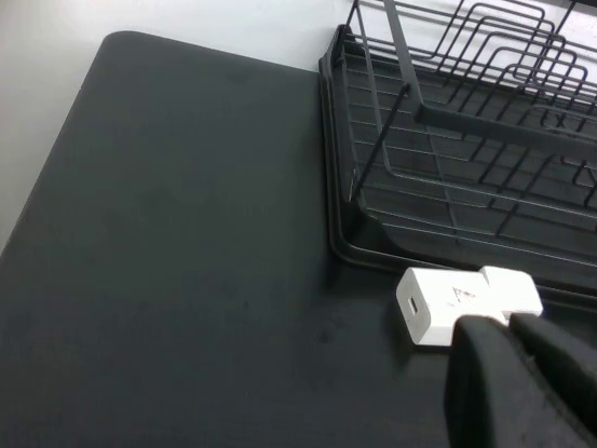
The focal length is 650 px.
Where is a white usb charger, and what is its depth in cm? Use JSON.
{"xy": [462, 302], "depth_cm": 44.0}
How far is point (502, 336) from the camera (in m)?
0.10
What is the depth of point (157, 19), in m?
0.74
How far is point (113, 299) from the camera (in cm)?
41.0
